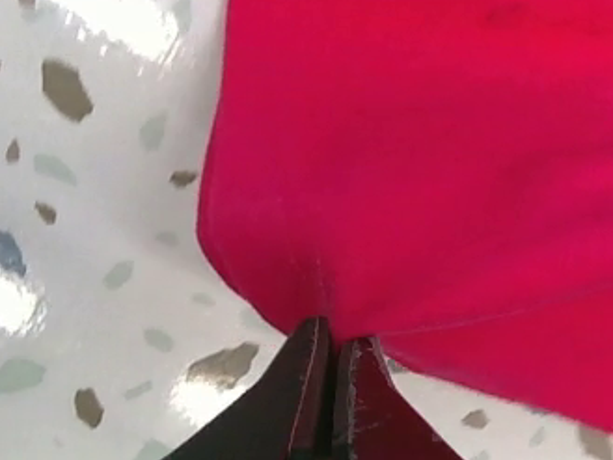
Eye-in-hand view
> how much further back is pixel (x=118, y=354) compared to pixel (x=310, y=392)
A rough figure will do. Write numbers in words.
Fifteen centimetres
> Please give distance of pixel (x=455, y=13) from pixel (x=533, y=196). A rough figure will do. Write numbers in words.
Seven centimetres
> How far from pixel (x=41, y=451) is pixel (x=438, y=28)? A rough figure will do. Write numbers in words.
Twenty centimetres
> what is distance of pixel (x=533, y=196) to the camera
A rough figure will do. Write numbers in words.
Twenty-five centimetres
